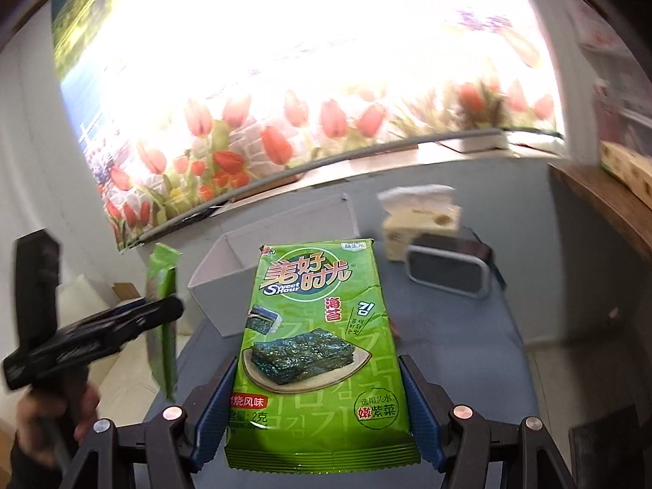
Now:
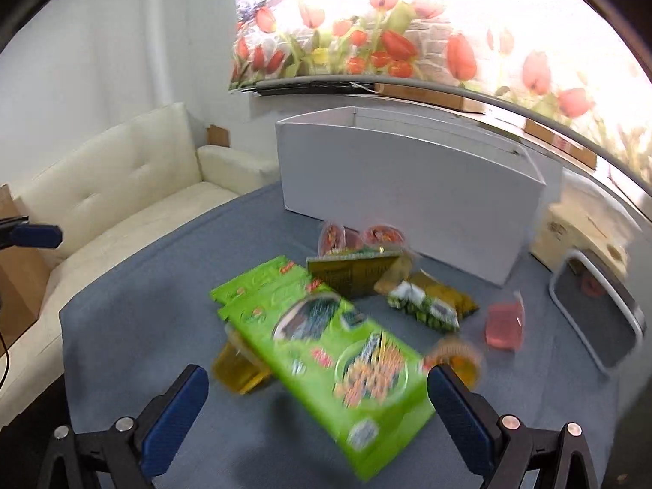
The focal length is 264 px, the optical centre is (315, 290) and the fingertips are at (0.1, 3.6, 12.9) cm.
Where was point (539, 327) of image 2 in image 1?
[411, 306]
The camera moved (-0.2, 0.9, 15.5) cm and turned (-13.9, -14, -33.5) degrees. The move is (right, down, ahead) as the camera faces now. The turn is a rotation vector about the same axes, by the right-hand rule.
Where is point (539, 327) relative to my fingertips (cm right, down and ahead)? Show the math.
Match in image 1: (411, 306)
Lens distortion: too large to triangulate
Depth by eye ≈ 18.2 cm
Right of the camera ≈ 21.3 cm
Down from the camera ≈ 3.5 cm
From the fingertips = (right, down, depth) − fingertips = (21.3, 3.5, 18.2) − (0.1, 3.6, 12.9) = (21.2, -0.1, 5.3) cm
Between the fingers? no
